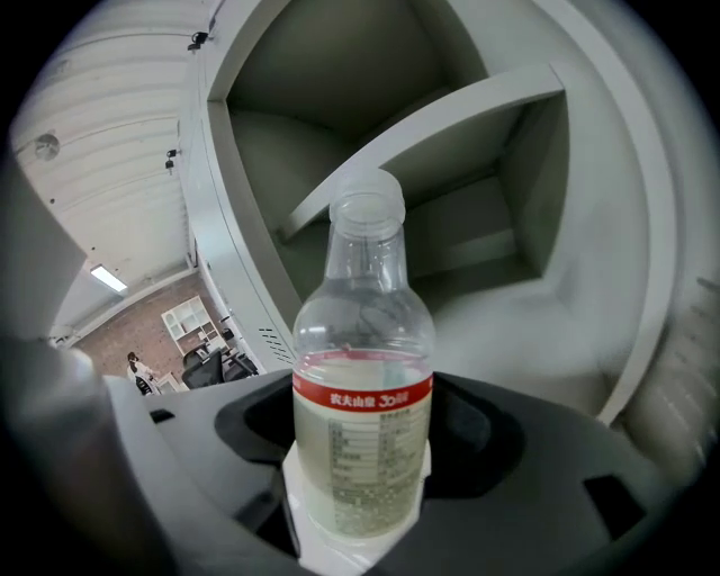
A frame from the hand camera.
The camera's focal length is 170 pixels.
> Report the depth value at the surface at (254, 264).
Approximately 14.8 centimetres.
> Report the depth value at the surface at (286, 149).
Approximately 18.6 centimetres.
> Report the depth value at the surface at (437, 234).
Approximately 41.2 centimetres.
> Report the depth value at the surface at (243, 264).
Approximately 16.5 centimetres.
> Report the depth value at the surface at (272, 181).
Approximately 16.8 centimetres.
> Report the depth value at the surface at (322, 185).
Approximately 13.2 centimetres.
